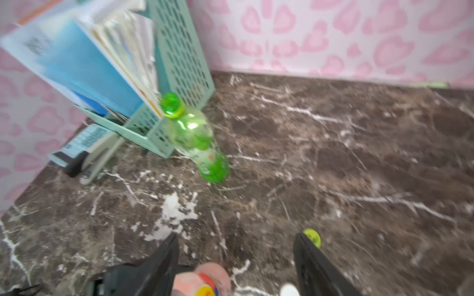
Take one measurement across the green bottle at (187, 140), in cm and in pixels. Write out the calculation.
Physical size ≈ 6.0 cm
Edge pixels: (175, 147), (210, 128)
Size in pixels = √((210 - 175)² + (147 - 128)²) = 40 px
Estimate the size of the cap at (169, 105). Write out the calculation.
Physical size ≈ 2.9 cm
Edge pixels: (162, 109), (183, 100)
Size in pixels = √((183 - 162)² + (109 - 100)²) = 23 px
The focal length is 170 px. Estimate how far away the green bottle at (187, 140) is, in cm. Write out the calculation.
Depth = focal length × physical size / size in pixels = 170 × 6.0 / 40 = 25.5 cm
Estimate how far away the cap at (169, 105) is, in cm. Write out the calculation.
Depth = focal length × physical size / size in pixels = 170 × 2.9 / 23 = 21.4 cm
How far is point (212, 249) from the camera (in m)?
0.32
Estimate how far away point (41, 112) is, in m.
0.53
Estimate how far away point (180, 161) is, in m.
0.43
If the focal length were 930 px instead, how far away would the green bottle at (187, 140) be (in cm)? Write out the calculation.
Depth = focal length × physical size / size in pixels = 930 × 6.0 / 40 = 139.5 cm
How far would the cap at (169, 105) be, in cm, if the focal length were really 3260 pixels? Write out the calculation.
Depth = focal length × physical size / size in pixels = 3260 × 2.9 / 23 = 411.0 cm
